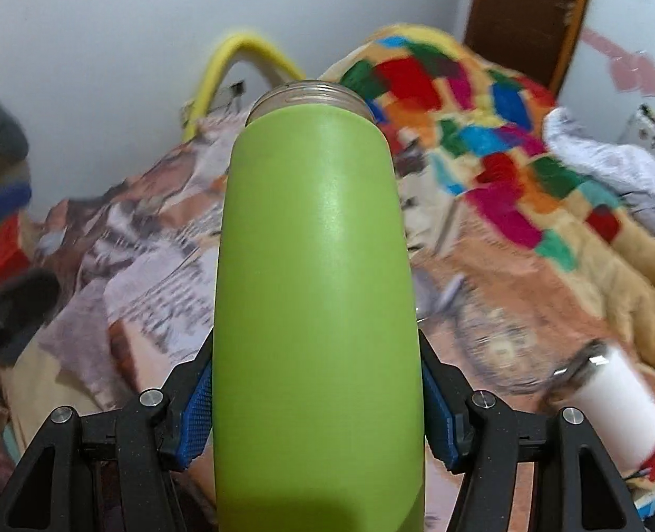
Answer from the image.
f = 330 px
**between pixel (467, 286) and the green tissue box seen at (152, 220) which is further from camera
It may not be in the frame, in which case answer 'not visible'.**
not visible

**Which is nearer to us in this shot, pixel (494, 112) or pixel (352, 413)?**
pixel (352, 413)

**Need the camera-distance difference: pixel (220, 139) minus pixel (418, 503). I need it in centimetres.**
48.5

